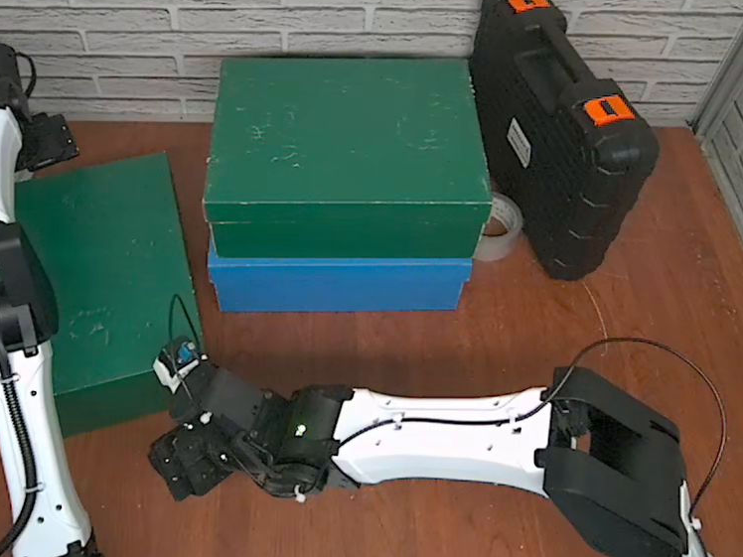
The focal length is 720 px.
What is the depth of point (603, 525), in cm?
46.9
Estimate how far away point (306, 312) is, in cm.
99.7
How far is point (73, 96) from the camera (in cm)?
122.8
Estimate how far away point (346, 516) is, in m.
0.832
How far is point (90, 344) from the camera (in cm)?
84.3
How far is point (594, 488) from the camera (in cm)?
46.5
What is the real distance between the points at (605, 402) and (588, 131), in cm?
42.7
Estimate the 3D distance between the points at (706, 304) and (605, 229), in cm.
21.6
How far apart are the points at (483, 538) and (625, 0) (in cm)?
79.2
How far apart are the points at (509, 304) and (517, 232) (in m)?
0.105
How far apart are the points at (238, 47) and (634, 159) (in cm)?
63.1
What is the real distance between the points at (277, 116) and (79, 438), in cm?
46.8
